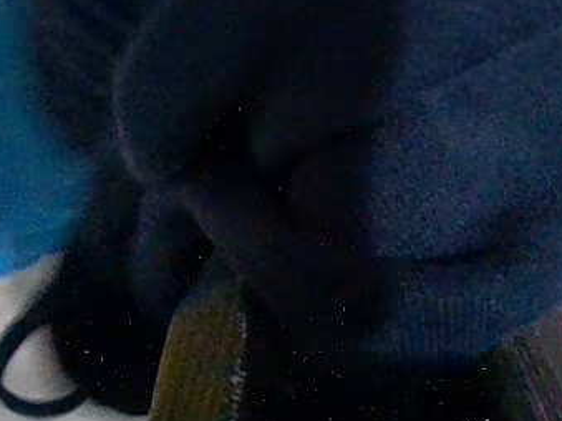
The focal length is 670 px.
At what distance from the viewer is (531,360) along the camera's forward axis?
6.3cm

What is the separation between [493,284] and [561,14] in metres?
0.02

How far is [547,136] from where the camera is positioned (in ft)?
0.20

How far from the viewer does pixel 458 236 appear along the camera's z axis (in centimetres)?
6.0

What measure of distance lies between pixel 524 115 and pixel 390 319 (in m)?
0.02

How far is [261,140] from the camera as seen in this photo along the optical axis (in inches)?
2.45

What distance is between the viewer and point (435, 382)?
0.06 metres

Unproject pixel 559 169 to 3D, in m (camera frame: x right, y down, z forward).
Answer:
(0.026, -0.004, 0.062)

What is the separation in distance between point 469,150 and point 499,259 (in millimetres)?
11

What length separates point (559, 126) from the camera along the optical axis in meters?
0.06

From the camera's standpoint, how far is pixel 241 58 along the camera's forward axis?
0.06 meters

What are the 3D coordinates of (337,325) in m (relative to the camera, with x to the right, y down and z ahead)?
(0.005, 0.010, 0.062)

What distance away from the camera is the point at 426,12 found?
54 mm

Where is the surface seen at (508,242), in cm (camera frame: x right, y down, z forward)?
(2.0, 0.3, 6.1)

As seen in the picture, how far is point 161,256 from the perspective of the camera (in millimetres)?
85
